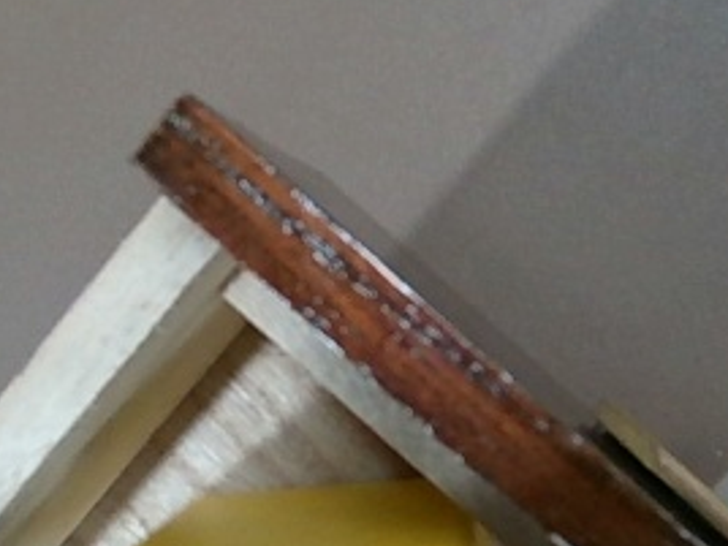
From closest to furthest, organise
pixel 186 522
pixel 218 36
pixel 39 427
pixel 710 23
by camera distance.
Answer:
1. pixel 39 427
2. pixel 186 522
3. pixel 710 23
4. pixel 218 36

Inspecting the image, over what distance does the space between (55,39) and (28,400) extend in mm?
185

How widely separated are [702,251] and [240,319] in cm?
14.1

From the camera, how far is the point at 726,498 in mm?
137

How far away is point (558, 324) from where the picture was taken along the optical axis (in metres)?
0.268

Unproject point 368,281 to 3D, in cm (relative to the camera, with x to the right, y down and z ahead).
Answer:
(0.0, 0.1, 10.3)

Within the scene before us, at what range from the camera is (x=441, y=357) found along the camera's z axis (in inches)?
4.01

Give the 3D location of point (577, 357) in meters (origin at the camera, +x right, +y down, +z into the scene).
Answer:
(0.054, 0.022, 0.267)

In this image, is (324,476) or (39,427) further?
(324,476)

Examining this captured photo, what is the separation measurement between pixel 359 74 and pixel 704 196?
9.2cm

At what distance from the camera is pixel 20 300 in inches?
11.71

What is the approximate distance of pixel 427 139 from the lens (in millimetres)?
271

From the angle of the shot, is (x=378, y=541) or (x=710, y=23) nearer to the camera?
(x=378, y=541)

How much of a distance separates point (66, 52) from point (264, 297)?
0.185m

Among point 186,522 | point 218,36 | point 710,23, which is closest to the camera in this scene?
point 186,522

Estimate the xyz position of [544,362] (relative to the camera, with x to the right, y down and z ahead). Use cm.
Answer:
(4.6, 2.3, 26.9)

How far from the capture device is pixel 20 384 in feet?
0.416

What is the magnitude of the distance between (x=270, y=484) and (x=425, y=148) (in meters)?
0.121

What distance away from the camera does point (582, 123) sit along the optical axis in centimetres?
26.3

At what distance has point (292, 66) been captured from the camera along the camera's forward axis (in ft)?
0.907

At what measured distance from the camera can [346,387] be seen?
12.6 cm

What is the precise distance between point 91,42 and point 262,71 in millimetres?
48
